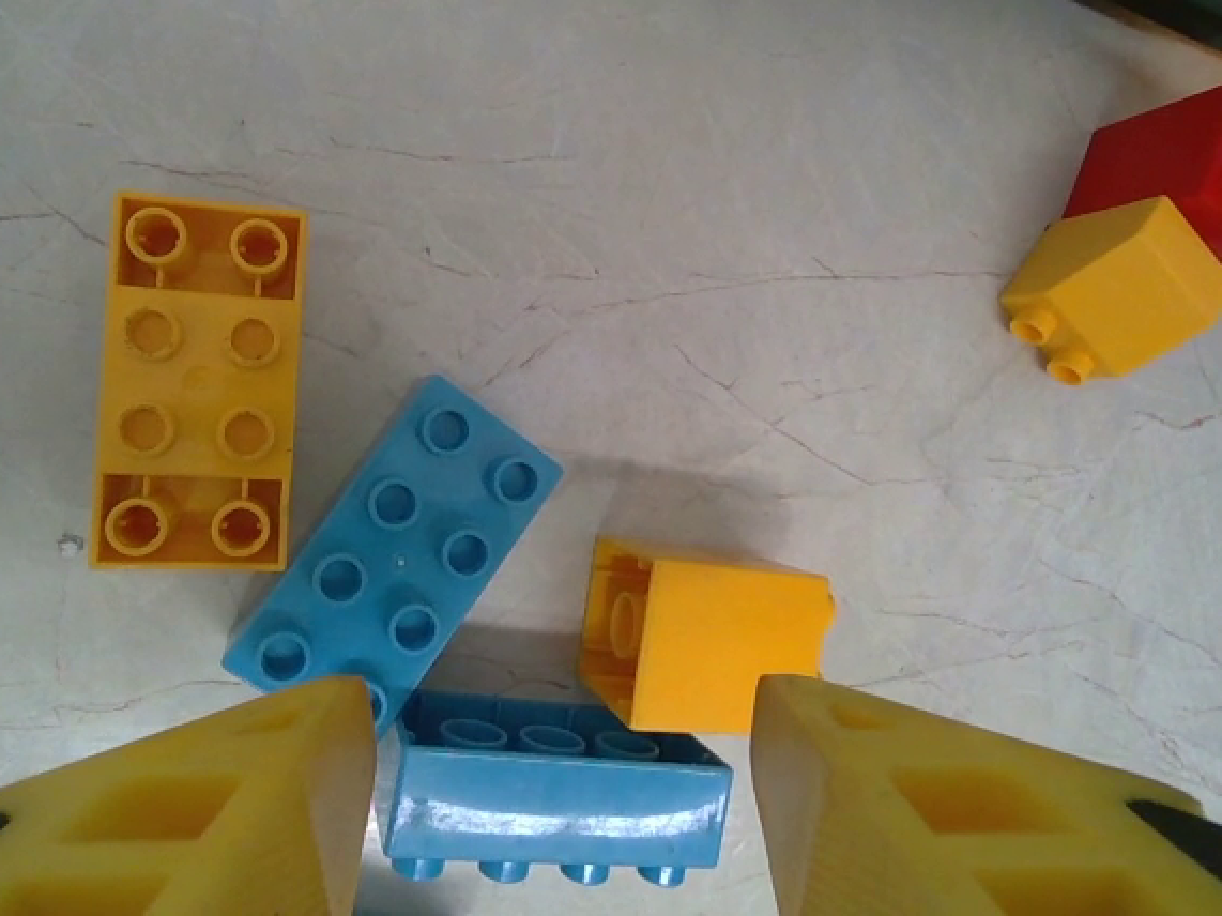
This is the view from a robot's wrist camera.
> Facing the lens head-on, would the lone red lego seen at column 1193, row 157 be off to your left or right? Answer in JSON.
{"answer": "left"}
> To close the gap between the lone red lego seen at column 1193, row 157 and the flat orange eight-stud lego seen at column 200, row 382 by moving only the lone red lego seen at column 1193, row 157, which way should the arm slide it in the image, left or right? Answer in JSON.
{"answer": "left"}
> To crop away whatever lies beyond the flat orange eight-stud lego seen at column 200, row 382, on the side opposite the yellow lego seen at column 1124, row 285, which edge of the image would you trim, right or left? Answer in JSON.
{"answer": "left"}
